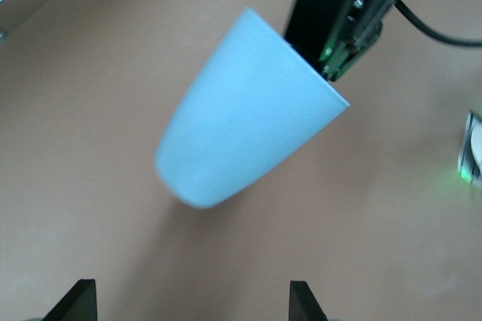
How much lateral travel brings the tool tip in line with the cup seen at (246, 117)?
The left-right offset of the cup seen at (246, 117) with respect to the end effector is 3.2 cm right.
